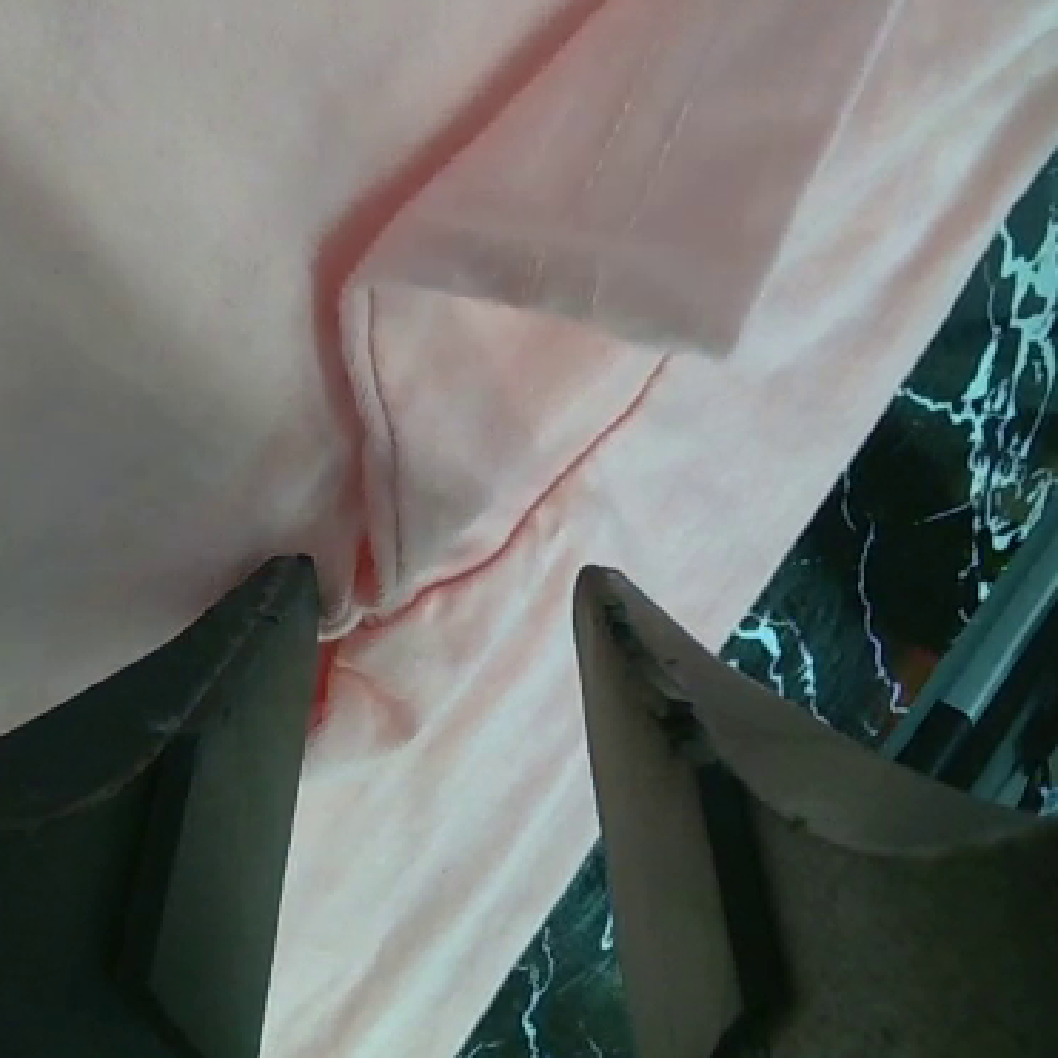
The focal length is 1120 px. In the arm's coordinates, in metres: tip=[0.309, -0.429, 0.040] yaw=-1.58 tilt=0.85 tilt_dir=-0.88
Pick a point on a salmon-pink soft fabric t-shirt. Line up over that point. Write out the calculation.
Salmon-pink soft fabric t-shirt: at (115, 178)
Where the gripper would land: (391, 558)
Offset right in the image ≈ -0.030 m
Offset up in the image ≈ 0.054 m
Image right, in the arm's axes = (cos(yaw), sin(yaw)) = (cos(-1.58), sin(-1.58)) = (-0.009, -1.000)
Image up, in the arm's axes = (-sin(yaw), cos(yaw)) = (1.000, -0.009)
Move = offset right × image right + offset up × image up = -0.030 × (-0.009, -1.000) + 0.054 × (1.000, -0.009) = (0.054, 0.030) m
Goal = tip + move = (0.309, -0.429) + (0.054, 0.030) = (0.363, -0.399) m
Length of the move = √(0.054² + 0.030²) = 0.062 m
Lined up to begin with (within 0.02 m)? 0.062 ≥ 0.02, so no
